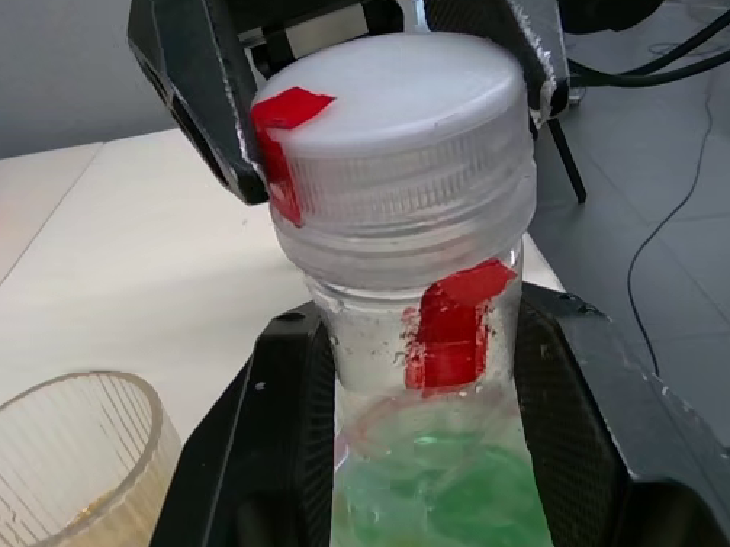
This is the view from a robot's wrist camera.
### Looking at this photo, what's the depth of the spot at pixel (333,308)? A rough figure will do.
79 millimetres

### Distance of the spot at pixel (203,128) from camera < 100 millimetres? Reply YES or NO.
YES

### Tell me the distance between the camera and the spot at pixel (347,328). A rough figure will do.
81 millimetres

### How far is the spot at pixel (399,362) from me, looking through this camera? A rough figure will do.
82 millimetres

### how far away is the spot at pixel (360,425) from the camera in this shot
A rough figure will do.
97 millimetres

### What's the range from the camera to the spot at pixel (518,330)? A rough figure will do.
87 millimetres

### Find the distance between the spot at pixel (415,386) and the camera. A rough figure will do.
85 millimetres

